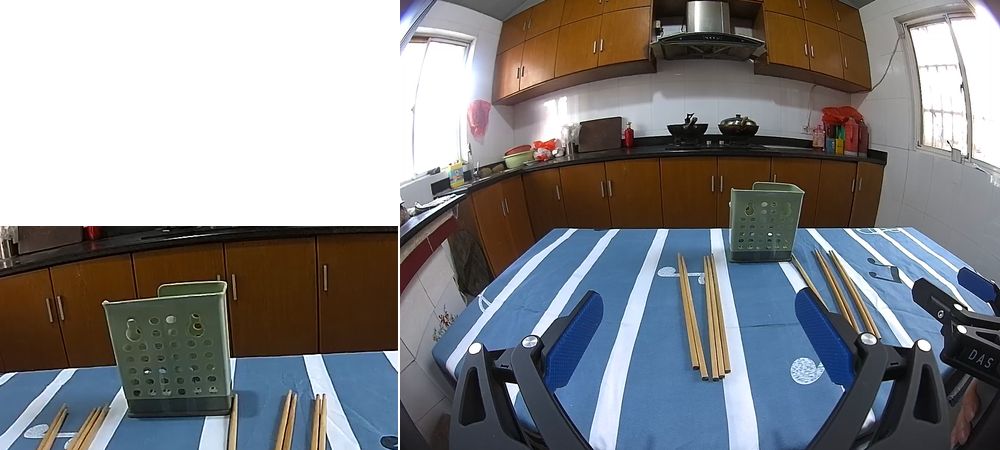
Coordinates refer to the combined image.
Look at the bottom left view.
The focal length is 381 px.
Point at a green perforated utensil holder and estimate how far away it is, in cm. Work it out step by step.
Pixel: (175, 359)
Edge pixels: (114, 356), (230, 348)
Apparent size = √((230 - 114)² + (356 - 348)²) = 116 px
Physical size ≈ 13.1 cm
Depth = focal length · physical size / apparent size = 381 · 13.1 / 116 = 43.0 cm
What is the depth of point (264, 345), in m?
1.64
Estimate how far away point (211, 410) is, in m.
0.44
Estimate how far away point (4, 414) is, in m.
0.46
